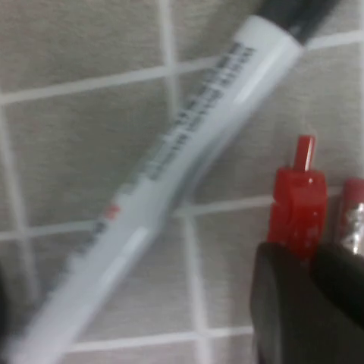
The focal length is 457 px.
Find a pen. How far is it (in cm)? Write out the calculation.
Position in the image: (183, 144)
Edges: (144, 159), (187, 191)
Size in the image = √((187 − 144)² + (191 − 159)²) = 54 px
True size ≈ 1.4 cm
Depth = focal length × true size ÷ size in the image = 457 × 1.4 ÷ 54 = 11.8 cm
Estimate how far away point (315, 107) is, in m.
0.12
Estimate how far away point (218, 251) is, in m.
0.14
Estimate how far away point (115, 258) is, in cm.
12.3
